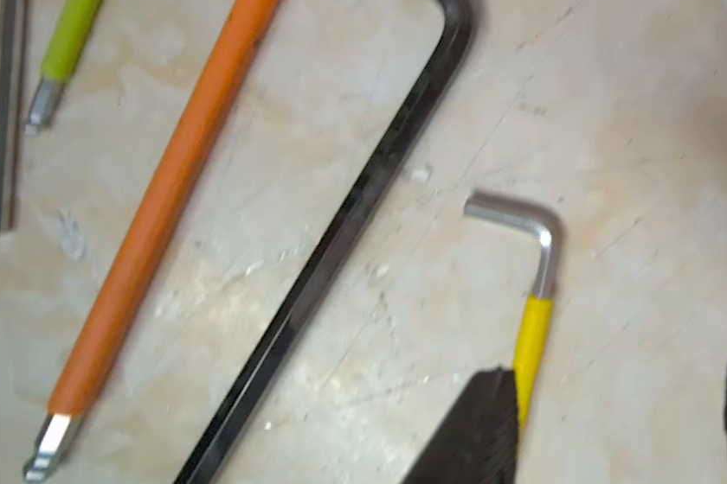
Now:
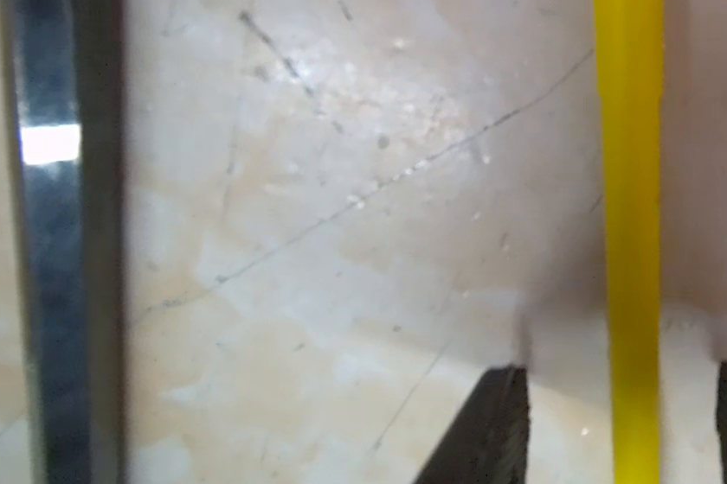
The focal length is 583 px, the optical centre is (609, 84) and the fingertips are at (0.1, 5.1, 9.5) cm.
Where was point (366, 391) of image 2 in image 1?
out of view
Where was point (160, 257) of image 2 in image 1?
[284, 398]
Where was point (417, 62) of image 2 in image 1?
[441, 332]
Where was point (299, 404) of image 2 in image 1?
out of view
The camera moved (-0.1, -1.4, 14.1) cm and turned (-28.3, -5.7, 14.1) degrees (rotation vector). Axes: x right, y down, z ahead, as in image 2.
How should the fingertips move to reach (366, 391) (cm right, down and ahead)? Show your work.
Match in image 1: out of view, so can't triangulate
Estimated depth ≈ 10.5 cm
Right of the camera ≈ -4.4 cm
Down from the camera ≈ 5.2 cm
Offset = (right, down, depth) - fingertips = (-4.4, 5.2, 10.5) - (0.1, 5.1, 9.5) = (-4.5, 0.1, 1.0) cm
Between the fingers? maybe
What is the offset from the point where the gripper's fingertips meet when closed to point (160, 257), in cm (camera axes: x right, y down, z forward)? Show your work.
Match in image 1: (284, 398)
Lens distortion: small
Corrected for the turn = (284, 398) rotated by (28.3, 5.7, -14.1) degrees = (433, 130)
Parallax in x = 433 - 160 = 273 px
Pixels from centre = 433 - 609 = -176 px
Depth = (focal length * move right - pixels from centre * move ahead) / parallax = (583 * (-0.1) - (-176) * 14.1) / 273 = (-58.3 - (-2481.6)) / 273 = 2423.3 / 273 = 8.9 cm
Right of the camera ≈ -6.9 cm
Down from the camera ≈ 2.5 cm
Offset = (right, down, depth) - fingertips = (-6.9, 2.5, 8.9) - (0.1, 5.1, 9.5) = (-7.0, -2.6, -0.6) cm
Between the fingers? no
